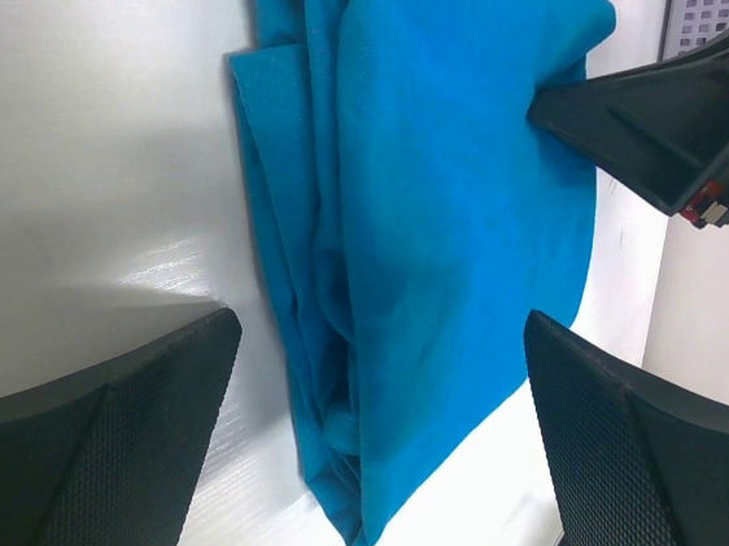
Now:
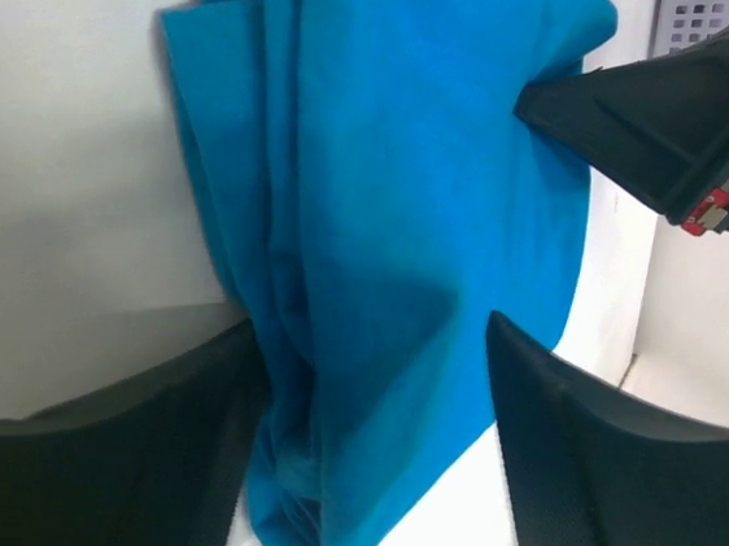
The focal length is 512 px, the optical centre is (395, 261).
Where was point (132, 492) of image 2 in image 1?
on the gripper
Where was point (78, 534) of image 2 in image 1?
on the gripper
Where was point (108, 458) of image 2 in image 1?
on the gripper
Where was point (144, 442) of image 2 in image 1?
on the gripper
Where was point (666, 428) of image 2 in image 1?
on the gripper
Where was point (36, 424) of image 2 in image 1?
on the gripper
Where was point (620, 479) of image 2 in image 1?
on the gripper
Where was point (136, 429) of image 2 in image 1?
on the gripper
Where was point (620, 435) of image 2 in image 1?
on the gripper
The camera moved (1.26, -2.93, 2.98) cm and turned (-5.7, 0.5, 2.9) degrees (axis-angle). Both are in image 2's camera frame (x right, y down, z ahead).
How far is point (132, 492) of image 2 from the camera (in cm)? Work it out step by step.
Match in image 1: it moves with the camera, so can't triangulate
Depth by eye ≈ 7.2 cm
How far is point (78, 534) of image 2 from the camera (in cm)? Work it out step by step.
Match in image 1: it moves with the camera, so can't triangulate
Depth by eye ≈ 6.3 cm
